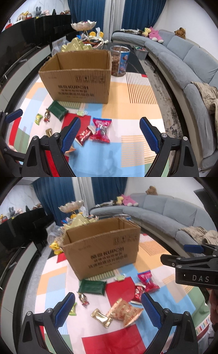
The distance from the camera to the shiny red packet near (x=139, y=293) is 22 cm.
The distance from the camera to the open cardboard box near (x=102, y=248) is 23 cm.
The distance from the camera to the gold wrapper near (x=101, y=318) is 19 cm.
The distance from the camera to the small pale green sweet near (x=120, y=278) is 27 cm.
